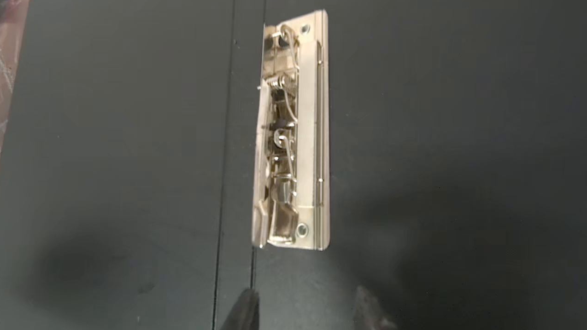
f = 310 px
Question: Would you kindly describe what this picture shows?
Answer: A shiny, elongated metal mechanism with a hole near each end lies on a dark surface with thin lines running across it, and blurry dark gripper tips show at the bottom edge.

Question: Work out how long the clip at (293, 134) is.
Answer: My estimate is 0.101 m.

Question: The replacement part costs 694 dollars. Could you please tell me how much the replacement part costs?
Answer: 694 dollars

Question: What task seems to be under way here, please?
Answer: A gripper seems to be positioned near a metal part, possibly to pick it up.

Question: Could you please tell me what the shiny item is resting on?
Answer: The shiny metal item is resting on a dark, flat surface.

